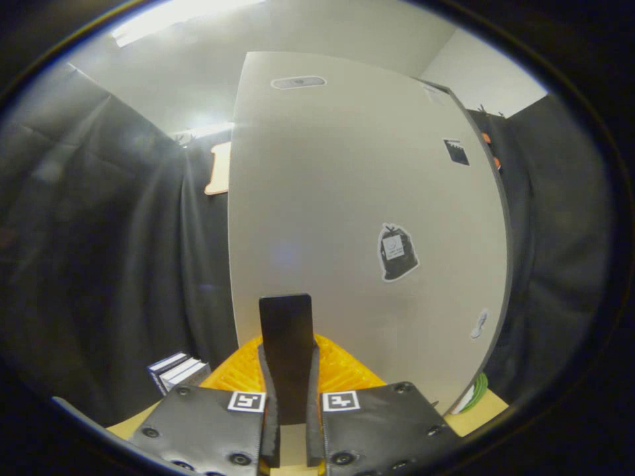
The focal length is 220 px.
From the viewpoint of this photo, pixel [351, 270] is 6 in away.
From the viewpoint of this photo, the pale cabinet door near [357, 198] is 7 in away.
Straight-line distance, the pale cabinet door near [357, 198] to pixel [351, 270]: 3 in.
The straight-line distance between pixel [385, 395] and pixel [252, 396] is 2 in.
